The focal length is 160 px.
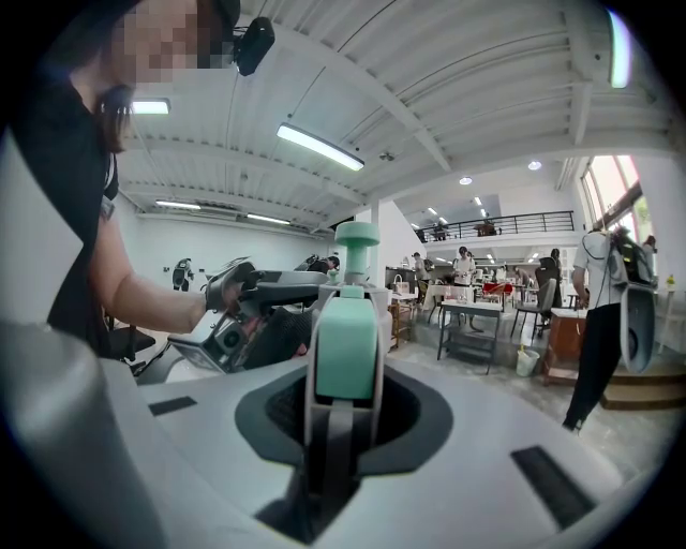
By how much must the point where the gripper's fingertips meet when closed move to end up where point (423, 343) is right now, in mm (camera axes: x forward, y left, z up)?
(2307, -1307, -1100)

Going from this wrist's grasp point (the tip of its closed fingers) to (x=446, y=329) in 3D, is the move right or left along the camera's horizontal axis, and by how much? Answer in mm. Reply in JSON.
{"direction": "right", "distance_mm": 1473}

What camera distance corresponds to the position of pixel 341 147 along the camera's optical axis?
202.6 cm

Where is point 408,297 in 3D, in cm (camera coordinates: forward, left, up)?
(258.4, -105.8, -39.0)

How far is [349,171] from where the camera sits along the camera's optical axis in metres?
2.610

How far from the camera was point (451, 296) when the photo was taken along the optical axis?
6.161 ft

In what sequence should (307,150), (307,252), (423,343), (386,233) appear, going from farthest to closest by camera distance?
(307,252)
(386,233)
(423,343)
(307,150)

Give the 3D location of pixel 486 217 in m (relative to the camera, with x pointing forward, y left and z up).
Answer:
(5.154, -5.713, 2.322)

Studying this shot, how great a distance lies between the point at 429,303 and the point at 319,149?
288.4 cm

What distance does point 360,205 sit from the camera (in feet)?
11.589

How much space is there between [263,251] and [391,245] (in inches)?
156.69

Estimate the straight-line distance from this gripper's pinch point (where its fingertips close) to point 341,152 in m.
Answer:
2.286

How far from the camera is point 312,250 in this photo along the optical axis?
5696 millimetres

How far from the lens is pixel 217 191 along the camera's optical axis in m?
2.962

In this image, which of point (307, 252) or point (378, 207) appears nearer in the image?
point (378, 207)

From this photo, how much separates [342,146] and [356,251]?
8.655 ft

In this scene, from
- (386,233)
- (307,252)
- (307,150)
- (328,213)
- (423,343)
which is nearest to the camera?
(307,150)

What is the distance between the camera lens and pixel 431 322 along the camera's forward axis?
8.350 ft

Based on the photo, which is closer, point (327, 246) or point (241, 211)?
point (241, 211)

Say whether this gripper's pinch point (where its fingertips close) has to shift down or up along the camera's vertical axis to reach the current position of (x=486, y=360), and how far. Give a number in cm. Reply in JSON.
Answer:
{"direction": "down", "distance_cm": 110.6}

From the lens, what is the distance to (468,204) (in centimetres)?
540.8

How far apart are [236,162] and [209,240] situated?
3317 millimetres

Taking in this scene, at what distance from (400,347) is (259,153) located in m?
3.806

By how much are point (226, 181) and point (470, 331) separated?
200.59 inches

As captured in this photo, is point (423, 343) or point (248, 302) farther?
point (423, 343)

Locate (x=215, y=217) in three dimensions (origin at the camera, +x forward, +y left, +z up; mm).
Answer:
(3889, 3825, 1688)

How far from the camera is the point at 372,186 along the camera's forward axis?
10.036ft
